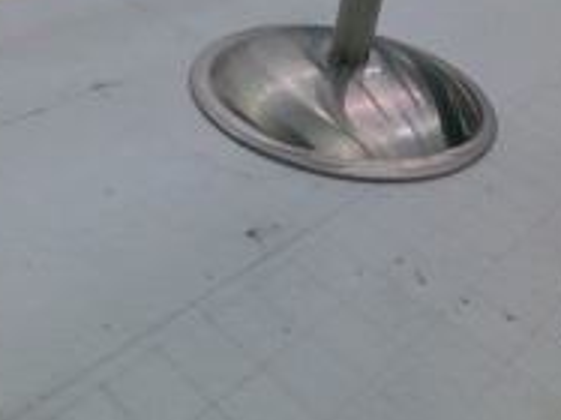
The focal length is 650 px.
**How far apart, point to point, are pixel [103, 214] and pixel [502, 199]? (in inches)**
Roughly 6.3 inches.

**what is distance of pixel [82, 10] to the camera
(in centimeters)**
That's 36.4 centimeters.

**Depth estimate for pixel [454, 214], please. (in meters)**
Pixel [454, 214] sits about 0.263 meters away.

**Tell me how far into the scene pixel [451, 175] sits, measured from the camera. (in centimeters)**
28.4 centimeters.

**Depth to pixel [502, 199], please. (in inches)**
Estimated at 10.8 inches.

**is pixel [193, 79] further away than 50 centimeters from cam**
no

